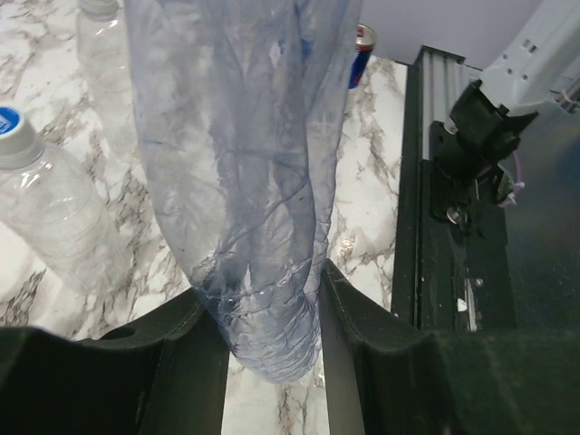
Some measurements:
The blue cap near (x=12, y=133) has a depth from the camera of 20.0 cm.
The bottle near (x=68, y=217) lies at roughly 25.2 cm from the camera.
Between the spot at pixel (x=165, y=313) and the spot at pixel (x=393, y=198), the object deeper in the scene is the spot at pixel (x=393, y=198).
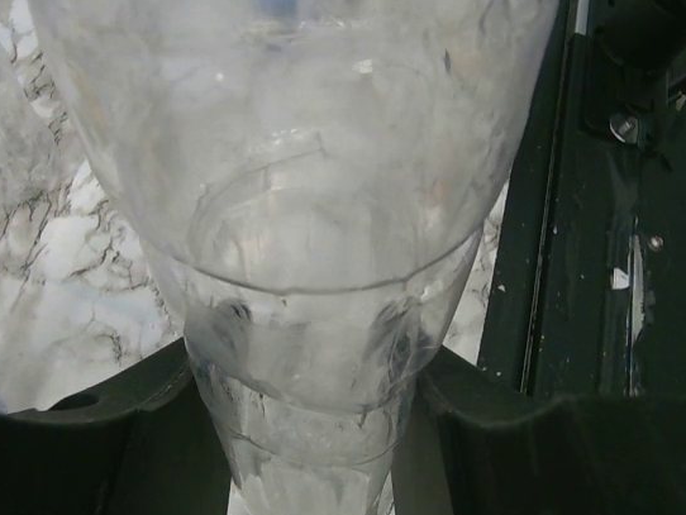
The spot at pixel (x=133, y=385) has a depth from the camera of 8.4 cm.
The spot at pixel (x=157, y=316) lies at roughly 28.5 cm from the camera.
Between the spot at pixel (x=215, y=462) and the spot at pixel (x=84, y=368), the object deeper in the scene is the spot at pixel (x=84, y=368).
